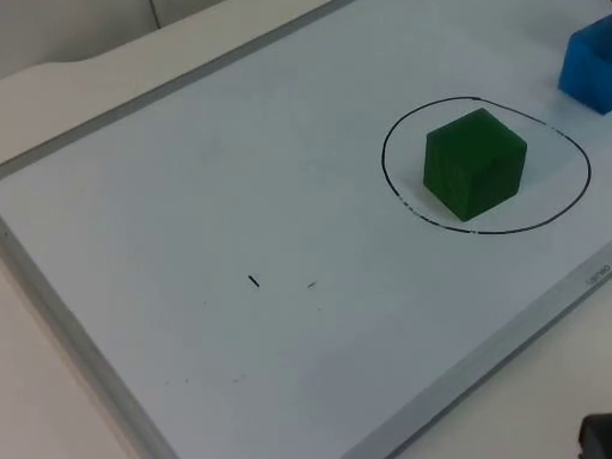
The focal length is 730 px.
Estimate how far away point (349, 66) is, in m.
0.660
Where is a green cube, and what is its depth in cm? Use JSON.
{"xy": [476, 164], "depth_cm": 49.0}
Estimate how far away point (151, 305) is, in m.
0.495
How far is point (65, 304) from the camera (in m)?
0.500
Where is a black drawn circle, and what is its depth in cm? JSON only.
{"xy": [585, 172], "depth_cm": 55.1}
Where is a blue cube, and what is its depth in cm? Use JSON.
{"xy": [605, 63], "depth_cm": 57.7}
